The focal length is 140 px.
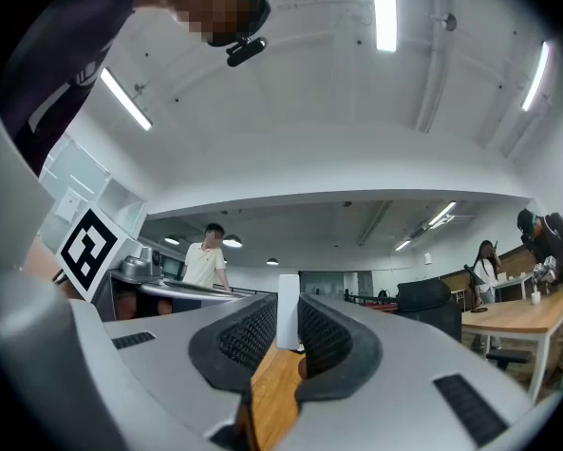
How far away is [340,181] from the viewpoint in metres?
1.57

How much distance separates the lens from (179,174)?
2683mm

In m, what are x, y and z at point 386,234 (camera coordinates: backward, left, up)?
(-4.827, -4.106, -0.353)

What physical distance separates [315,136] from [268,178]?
1.08 metres

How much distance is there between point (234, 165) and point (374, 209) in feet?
12.64

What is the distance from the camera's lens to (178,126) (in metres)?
2.38

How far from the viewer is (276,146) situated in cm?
212.5

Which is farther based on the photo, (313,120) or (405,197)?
(313,120)

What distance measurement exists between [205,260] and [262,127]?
2488 millimetres

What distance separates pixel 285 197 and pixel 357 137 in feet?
4.87

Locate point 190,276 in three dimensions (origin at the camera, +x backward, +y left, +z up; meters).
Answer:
(-1.379, 0.990, -0.558)

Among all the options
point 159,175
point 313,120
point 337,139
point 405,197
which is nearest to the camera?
point 405,197

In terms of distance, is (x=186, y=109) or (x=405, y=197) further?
(x=186, y=109)

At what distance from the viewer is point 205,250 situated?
58.61 inches

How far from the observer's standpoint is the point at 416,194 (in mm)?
1307

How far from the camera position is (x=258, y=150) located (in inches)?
86.74

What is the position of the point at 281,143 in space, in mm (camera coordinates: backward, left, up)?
(-2131, 8, 1320)

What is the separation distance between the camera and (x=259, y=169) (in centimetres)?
200.4

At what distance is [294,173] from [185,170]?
244.3 centimetres

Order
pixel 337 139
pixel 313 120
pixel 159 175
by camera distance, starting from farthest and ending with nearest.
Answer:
pixel 159 175 → pixel 313 120 → pixel 337 139

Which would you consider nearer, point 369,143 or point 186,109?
point 369,143

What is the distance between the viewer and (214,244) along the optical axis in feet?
5.03

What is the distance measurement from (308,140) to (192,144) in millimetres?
2665
